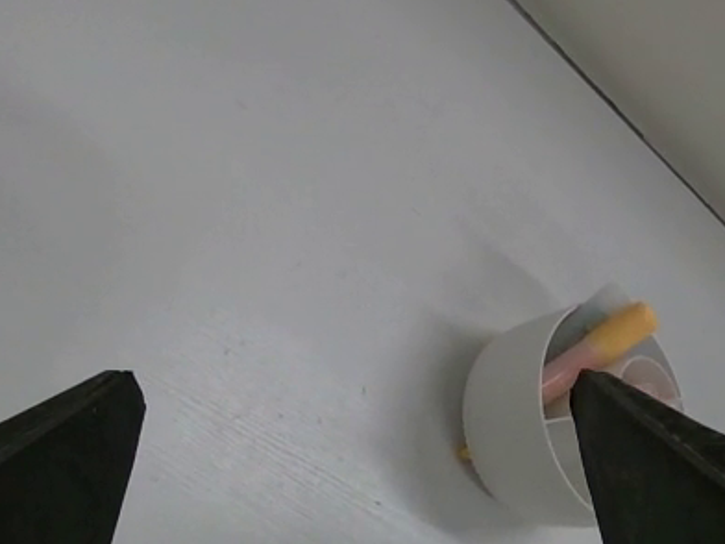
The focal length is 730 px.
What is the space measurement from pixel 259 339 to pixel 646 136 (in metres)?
0.521

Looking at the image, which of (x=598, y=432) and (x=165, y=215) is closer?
(x=598, y=432)

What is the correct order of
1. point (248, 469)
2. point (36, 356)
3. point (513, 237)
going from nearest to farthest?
1. point (36, 356)
2. point (248, 469)
3. point (513, 237)

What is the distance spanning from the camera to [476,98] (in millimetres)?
619

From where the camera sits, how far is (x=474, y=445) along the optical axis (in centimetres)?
47.7

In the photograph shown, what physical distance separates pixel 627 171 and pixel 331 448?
0.442 m

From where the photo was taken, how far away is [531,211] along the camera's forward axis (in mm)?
616

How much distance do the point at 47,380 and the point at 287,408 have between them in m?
0.137

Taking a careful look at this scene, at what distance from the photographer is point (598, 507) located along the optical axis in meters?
0.133

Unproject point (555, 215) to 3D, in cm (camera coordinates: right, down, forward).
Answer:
(17.0, -4.9, 63.3)

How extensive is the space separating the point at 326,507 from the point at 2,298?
8.51 inches

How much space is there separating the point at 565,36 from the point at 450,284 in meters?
0.324

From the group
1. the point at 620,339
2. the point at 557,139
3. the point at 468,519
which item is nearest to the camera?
the point at 620,339

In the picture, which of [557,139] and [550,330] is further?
[557,139]

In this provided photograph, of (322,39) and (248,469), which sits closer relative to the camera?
(248,469)

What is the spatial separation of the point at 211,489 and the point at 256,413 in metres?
0.051

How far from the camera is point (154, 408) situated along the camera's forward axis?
397 millimetres

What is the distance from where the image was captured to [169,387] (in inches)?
15.95

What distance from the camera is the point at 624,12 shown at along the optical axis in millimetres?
673

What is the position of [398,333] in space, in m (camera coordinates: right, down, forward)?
(0.025, 0.043, 0.502)

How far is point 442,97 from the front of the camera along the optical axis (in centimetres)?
59.7

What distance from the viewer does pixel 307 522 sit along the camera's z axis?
1.395 feet

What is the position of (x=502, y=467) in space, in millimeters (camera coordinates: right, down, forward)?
(90, 126, 458)
